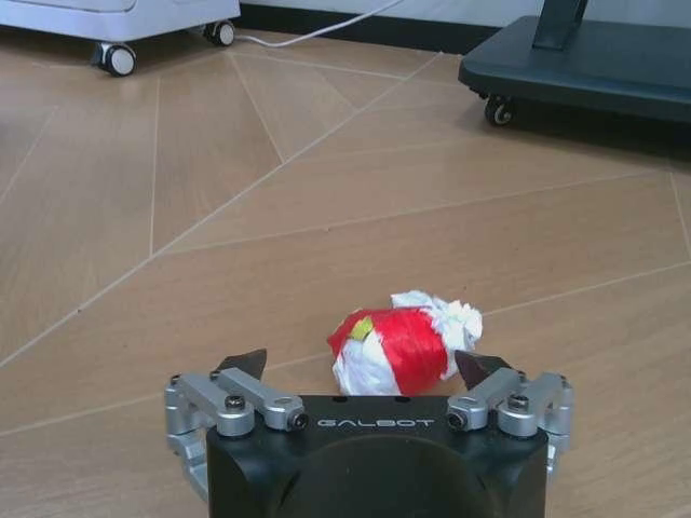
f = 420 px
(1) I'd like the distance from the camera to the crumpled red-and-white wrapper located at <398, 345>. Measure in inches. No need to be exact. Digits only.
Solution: 8
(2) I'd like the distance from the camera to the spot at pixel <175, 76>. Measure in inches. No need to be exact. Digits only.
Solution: 28
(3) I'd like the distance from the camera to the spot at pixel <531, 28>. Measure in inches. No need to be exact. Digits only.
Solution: 25
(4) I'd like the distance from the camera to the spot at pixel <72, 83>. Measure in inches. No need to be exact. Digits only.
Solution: 27
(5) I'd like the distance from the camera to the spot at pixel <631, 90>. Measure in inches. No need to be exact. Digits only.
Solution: 17
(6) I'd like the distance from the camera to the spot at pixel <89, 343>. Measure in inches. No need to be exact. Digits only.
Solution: 10
